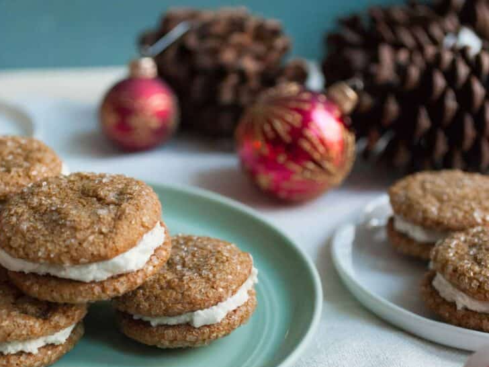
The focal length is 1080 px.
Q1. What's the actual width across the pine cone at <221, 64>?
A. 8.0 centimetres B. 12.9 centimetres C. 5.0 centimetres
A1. A

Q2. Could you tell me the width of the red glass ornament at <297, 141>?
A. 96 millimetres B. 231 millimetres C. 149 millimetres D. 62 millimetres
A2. D

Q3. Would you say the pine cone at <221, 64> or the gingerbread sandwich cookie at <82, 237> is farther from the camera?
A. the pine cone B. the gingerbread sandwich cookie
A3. A

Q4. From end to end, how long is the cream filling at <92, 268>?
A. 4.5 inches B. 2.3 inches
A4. B

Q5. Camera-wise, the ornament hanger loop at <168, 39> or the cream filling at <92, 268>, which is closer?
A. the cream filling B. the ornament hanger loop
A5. A

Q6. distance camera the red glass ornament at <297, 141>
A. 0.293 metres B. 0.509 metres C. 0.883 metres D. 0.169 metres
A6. B

